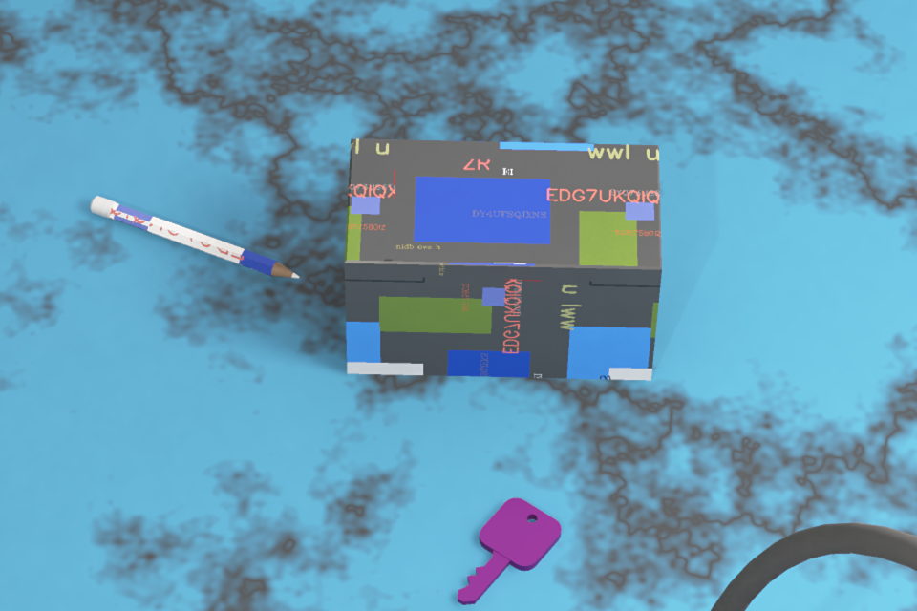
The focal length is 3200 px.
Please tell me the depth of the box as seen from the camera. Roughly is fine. 1.2 m
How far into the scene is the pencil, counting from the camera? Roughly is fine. 1.3 m
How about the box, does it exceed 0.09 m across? yep
